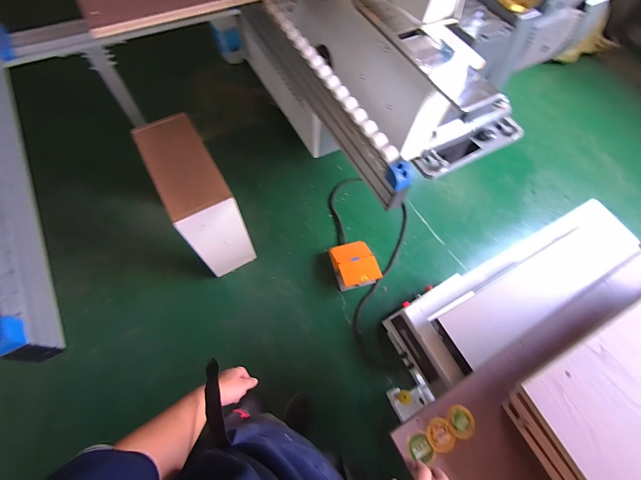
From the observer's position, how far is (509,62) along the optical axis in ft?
2.937

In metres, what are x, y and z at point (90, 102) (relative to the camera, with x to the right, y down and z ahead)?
(-0.998, -0.599, 1.299)

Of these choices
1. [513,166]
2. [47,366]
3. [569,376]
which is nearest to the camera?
[569,376]

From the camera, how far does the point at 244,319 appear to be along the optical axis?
132.9 cm

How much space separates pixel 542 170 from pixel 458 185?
44.1 cm

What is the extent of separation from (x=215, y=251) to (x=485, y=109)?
1.098 m

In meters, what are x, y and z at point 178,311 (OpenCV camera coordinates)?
(-0.627, 0.314, 1.319)

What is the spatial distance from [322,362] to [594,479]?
3.058 ft

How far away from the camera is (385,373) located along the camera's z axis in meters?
1.268

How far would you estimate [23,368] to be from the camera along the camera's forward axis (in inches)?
51.80

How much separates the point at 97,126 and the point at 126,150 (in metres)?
0.212

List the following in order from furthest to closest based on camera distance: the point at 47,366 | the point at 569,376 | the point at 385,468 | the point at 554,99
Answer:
the point at 554,99 → the point at 47,366 → the point at 385,468 → the point at 569,376

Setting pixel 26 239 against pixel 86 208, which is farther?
pixel 86 208

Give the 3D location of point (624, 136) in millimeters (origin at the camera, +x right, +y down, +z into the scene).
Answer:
(1684, -572, 1656)

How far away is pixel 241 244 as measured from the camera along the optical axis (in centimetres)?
120.7

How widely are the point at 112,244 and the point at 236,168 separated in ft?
2.617

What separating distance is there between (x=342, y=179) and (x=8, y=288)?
4.445 ft

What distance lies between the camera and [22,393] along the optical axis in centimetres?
130.4

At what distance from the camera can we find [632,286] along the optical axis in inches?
25.86

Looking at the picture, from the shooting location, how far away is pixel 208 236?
3.524 feet

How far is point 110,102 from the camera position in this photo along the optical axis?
1.393m

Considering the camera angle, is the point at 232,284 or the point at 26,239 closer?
the point at 26,239

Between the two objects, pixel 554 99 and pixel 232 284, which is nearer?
pixel 232 284
